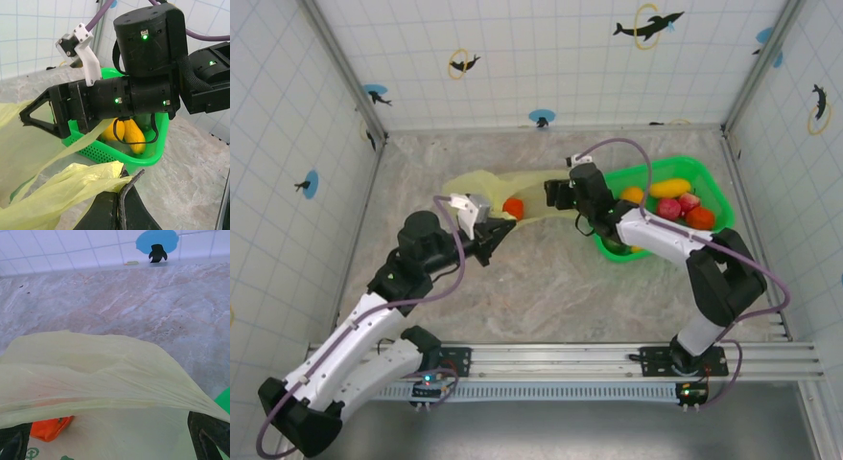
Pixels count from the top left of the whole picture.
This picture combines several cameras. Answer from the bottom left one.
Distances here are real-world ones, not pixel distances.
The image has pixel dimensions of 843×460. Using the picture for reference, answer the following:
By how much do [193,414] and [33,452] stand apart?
25.2 centimetres

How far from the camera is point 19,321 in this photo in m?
0.438

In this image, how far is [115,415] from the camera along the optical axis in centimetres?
25.6

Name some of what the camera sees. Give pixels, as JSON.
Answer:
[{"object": "film", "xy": [49, 427]}]

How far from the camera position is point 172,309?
33.0 cm

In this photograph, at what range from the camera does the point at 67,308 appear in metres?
0.411

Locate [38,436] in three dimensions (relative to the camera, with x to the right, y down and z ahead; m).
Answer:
(-0.097, 0.116, 0.231)

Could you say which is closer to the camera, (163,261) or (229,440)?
(229,440)

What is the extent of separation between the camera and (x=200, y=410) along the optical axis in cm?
8.4

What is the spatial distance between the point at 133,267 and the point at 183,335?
0.766ft

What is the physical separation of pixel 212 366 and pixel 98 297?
257mm

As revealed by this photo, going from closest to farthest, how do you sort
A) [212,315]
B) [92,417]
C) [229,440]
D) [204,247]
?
[229,440], [92,417], [212,315], [204,247]

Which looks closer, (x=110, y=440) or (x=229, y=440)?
(x=229, y=440)

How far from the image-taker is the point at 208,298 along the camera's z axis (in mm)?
322

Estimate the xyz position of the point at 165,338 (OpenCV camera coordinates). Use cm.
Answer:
(7.9, -0.9, 30.3)

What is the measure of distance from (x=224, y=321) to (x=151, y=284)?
15.5 cm

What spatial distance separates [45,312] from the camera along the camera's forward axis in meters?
0.427

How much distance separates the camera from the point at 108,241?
0.432 metres
